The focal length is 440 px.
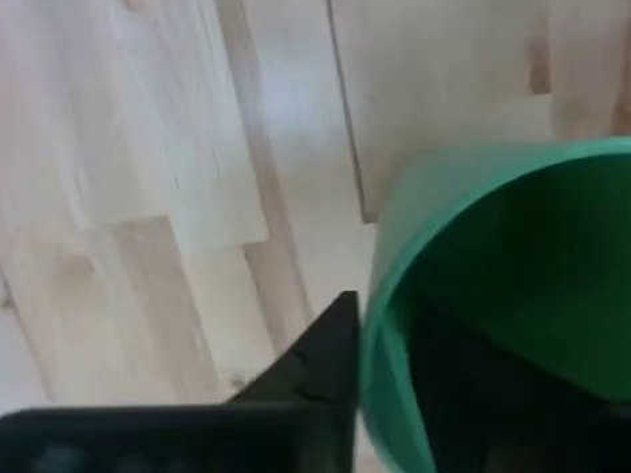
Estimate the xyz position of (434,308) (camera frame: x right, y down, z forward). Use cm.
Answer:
(2.6, 1.6, 9.3)

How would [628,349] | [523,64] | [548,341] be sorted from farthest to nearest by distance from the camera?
1. [523,64]
2. [548,341]
3. [628,349]

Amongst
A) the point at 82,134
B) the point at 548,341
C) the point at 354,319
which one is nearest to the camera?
the point at 354,319

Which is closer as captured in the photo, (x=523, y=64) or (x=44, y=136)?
(x=523, y=64)

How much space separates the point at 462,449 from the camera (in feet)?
0.228

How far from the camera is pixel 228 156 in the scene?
19.6 centimetres

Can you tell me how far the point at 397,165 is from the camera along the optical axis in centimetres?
19.1

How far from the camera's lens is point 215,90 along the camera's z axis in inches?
7.39

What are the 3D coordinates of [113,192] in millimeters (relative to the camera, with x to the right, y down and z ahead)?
(-91, -20, 205)

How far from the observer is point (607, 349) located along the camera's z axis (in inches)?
4.50

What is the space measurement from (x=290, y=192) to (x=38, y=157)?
11.3 centimetres

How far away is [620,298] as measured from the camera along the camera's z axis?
0.118 m

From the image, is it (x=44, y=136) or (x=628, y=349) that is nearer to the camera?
(x=628, y=349)

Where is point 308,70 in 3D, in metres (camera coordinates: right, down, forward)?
(-0.002, -0.069, 0.182)

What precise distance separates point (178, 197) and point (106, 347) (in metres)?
0.091

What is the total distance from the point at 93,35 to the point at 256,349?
6.19 inches

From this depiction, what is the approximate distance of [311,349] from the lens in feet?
0.241

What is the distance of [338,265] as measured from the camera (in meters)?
0.207

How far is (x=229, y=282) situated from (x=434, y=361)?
14.7 cm

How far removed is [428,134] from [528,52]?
52 millimetres

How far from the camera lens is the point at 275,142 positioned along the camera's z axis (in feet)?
0.631

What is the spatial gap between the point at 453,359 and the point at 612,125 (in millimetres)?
165

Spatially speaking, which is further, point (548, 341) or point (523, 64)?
point (523, 64)
